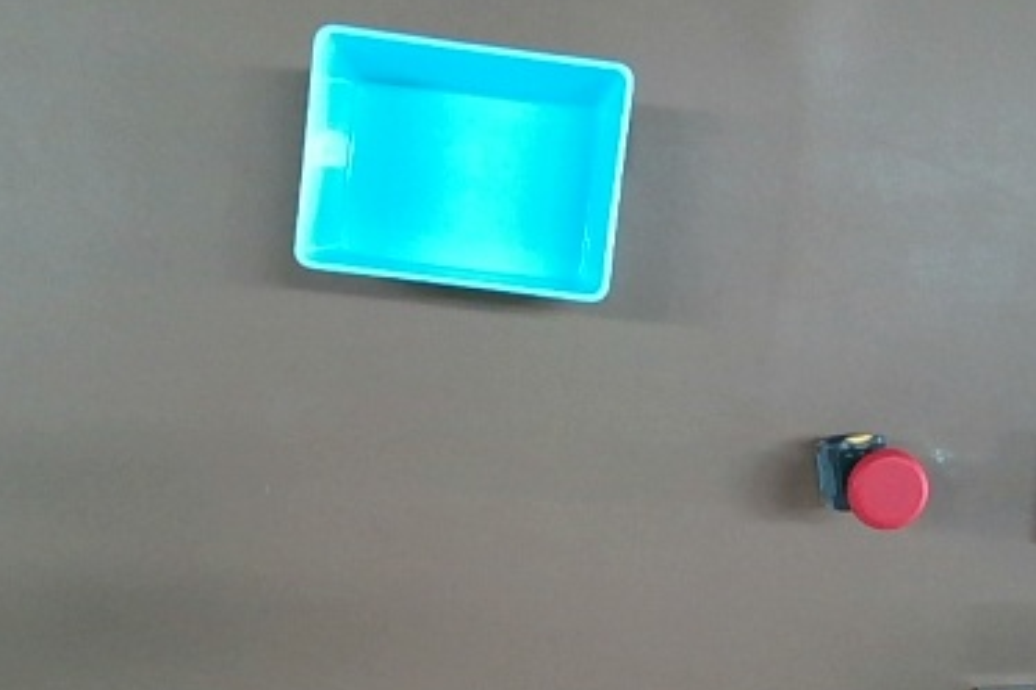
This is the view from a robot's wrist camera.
[request] Looking at the red button, how wide is it?
[reply] Approximately 38 mm
[request] Say the depth of the red button.
[reply] Approximately 501 mm
